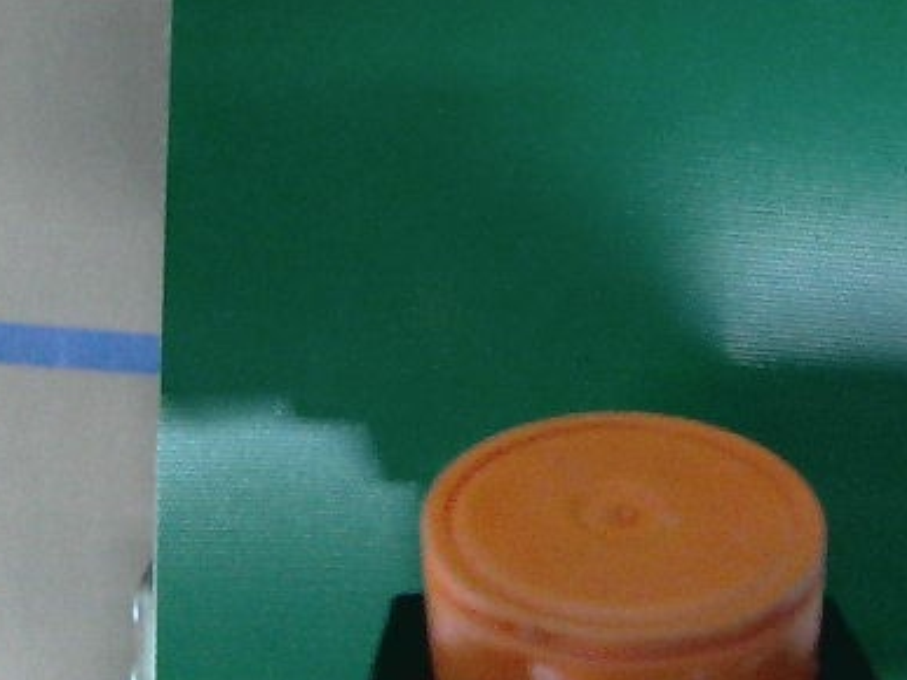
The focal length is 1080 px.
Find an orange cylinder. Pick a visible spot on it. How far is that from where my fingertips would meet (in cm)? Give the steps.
Where the fingertips would meet: at (621, 647), depth ≈ 16.0 cm
Orange cylinder: at (622, 563), depth ≈ 12.0 cm
Forward = object depth - fingertip depth = 12.0 - 16.0 = -4.0 cm
Right of the fingertips ≈ -0.3 cm
Down from the fingertips ≈ -2.4 cm
Distance = sqrt(forward^2 + right^2 + down^2) = sqrt((-4.0)^2 + (-0.3)^2 + (-2.4)^2) = 4.7 cm
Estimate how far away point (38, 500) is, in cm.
26.2
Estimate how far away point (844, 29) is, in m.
0.18
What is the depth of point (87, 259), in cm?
25.1
